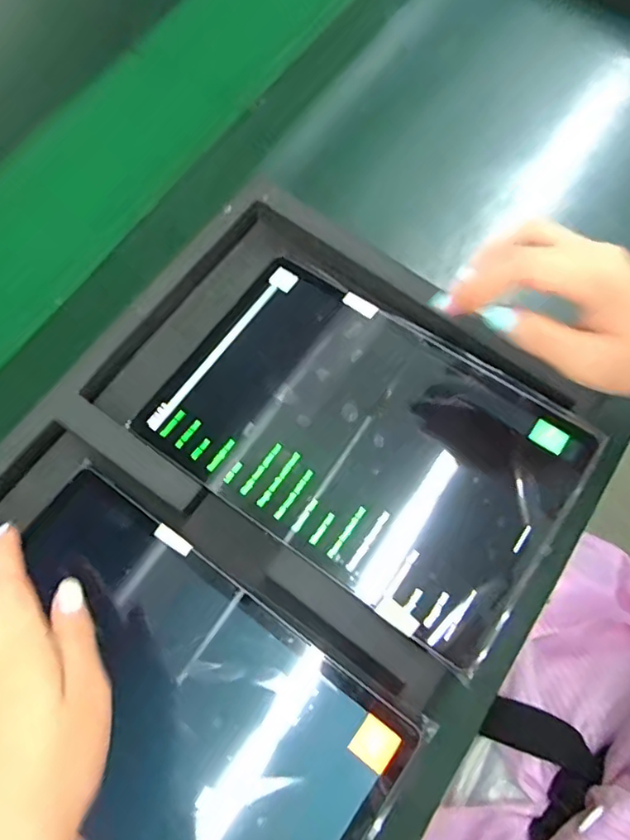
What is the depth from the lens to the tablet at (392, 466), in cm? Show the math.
Edge pixels: (197, 352), (536, 562)
Actual span across the view ≈ 25.4 cm
Apparent span = √((536 − 197)² + (562 − 352)²) = 399 px
Focal length ≈ 580 px
Depth = focal length × actual span / apparent span = 580 × 25.4 / 399 = 36.9 cm
